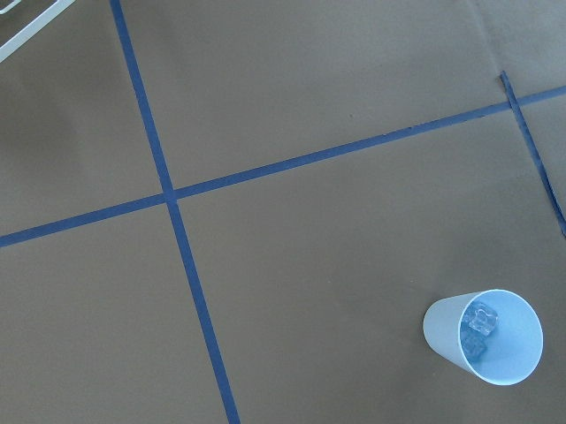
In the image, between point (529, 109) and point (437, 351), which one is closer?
point (437, 351)

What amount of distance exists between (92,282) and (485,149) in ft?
1.407

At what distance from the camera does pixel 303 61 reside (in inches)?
17.48

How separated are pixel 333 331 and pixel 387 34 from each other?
1.091 feet

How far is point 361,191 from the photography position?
429 mm

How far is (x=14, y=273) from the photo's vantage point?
367 mm

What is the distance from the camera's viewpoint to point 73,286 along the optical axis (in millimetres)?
372

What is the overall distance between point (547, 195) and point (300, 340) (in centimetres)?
32.2

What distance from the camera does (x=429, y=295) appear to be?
42.1cm

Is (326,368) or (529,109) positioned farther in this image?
(529,109)

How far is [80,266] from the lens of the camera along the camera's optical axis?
37.6 centimetres

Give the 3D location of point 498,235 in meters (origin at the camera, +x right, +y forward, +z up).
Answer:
(0.232, 0.443, -0.023)

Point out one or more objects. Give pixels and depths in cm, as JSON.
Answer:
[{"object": "ice", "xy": [485, 319], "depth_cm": 38.7}, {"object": "blue cup", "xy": [443, 331], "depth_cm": 36.3}]

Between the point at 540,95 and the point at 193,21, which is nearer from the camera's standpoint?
the point at 193,21

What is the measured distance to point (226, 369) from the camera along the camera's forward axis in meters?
0.380

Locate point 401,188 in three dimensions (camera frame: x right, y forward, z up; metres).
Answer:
(0.125, 0.436, 0.027)

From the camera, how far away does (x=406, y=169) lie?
1.445 feet

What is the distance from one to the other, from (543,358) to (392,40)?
1.249 ft
